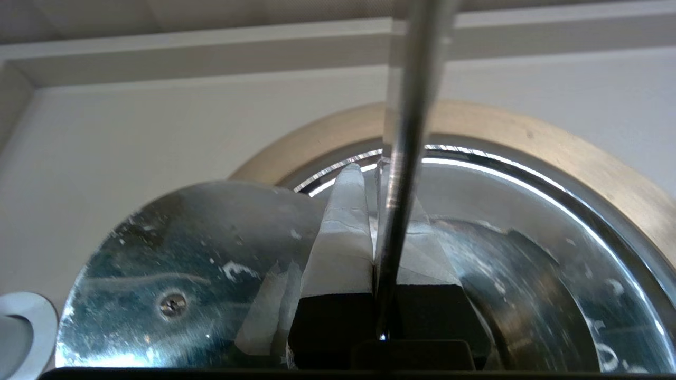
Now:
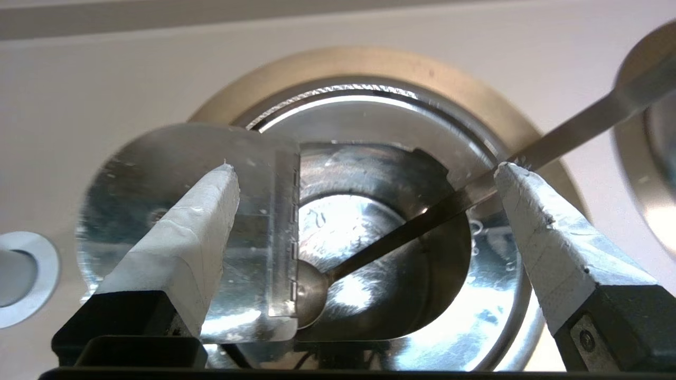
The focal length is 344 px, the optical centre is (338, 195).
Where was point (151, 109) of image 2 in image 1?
[195, 160]
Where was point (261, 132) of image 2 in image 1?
[311, 196]
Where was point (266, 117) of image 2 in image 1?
[320, 178]
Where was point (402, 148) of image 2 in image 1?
[491, 228]
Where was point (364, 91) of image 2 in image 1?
[443, 153]
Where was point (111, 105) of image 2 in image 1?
[154, 154]
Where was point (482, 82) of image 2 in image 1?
[598, 148]
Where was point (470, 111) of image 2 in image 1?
[586, 184]
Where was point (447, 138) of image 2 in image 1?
[554, 219]
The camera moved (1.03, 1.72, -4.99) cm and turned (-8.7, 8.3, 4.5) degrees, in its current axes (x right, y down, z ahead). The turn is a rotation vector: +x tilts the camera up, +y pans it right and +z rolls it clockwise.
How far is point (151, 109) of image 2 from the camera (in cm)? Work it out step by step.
Match in image 1: (195, 160)
Lens distortion: small
Without the rotation = (195, 160) rotated by (8.7, -8.3, -4.5) degrees = (123, 116)
Shift in x = 123 - 151 = -28 px
Pixels from centre = 123 - 338 = -215 px
Depth = (focal length × move right - pixels from centre × move ahead) / shift = (344 × 1.03 - (-215) × (-4.99)) / (-28) = (354.32 - 1072.85) / (-28) = -718.53 / (-28) = 25.7 cm
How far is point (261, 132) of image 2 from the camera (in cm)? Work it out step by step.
Match in image 1: (311, 196)
Lens distortion: small
Without the rotation = (311, 196) rotated by (8.7, -8.3, -4.5) degrees = (257, 147)
Shift in y = 147 - 132 = 15 px
Pixels from centre = 147 - 195 = -48 px
Depth = (focal length × move down - pixels from centre × move ahead) / shift = (344 × 1.72 - (-48) × (-4.99)) / 15 = (591.68 - 239.52) / 15 = 352.16 / 15 = 23.5 cm
